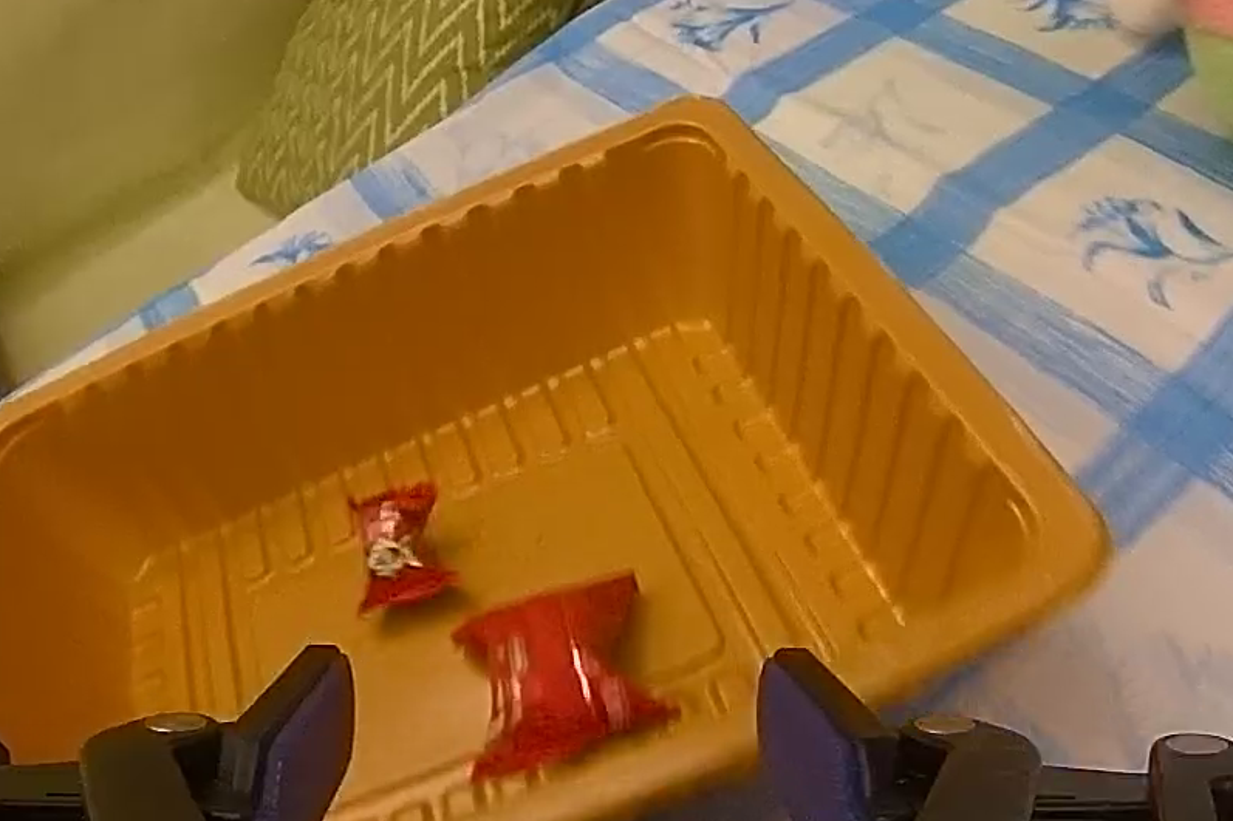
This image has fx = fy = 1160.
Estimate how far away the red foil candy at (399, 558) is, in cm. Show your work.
True size ≈ 3.4 cm
Edges: (385, 490), (409, 602)
Apparent size = √((409 - 385)² + (602 - 490)²) = 115 px
Depth = focal length × true size / apparent size = 1160 × 3.4 / 115 = 34.3 cm
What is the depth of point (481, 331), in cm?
37.1
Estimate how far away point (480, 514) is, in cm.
35.4
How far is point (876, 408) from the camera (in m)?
0.280
